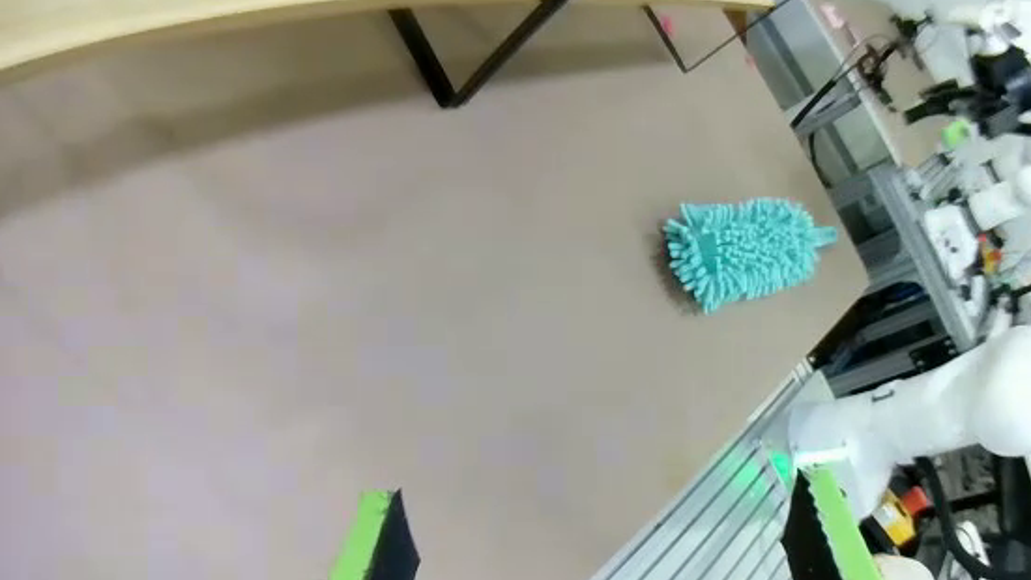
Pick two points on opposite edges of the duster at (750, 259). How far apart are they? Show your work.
Actual size ~ 11.2 cm
Endpoints: (746, 201), (754, 298)
Size in the image = sqrt((754 - 746)**2 + (298 - 201)**2) = 97 px
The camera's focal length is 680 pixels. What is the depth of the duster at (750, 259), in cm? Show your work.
Distance from the camera = focal length * actual size / size in the image = 680 * 11.2 / 97 = 78.5 cm
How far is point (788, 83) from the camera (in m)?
3.27
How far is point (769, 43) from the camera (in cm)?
328.9
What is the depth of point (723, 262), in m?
0.70
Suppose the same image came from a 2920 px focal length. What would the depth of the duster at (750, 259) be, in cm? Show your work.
Distance from the camera = focal length * actual size / size in the image = 2920 * 11.2 / 97 = 337.2 cm
